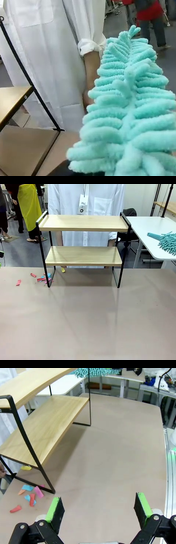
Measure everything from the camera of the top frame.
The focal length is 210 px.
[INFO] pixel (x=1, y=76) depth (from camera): 348.3 centimeters
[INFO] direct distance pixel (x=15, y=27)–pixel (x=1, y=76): 310.4 centimeters
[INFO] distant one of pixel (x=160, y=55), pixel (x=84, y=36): pixel (x=160, y=55)
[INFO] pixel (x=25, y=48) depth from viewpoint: 67.6 centimeters
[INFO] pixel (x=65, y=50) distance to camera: 65.4 centimeters
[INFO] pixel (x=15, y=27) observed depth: 65.6 centimeters
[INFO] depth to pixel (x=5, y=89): 54.3 centimeters
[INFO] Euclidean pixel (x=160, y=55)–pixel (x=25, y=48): 202.4 centimeters
